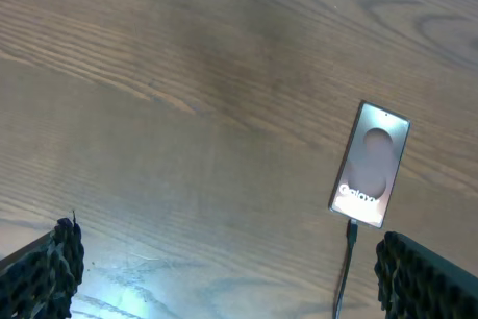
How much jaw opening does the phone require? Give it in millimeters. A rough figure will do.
about 76 millimeters
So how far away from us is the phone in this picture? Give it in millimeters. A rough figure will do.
about 477 millimeters
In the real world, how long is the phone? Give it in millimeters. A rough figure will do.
about 161 millimeters
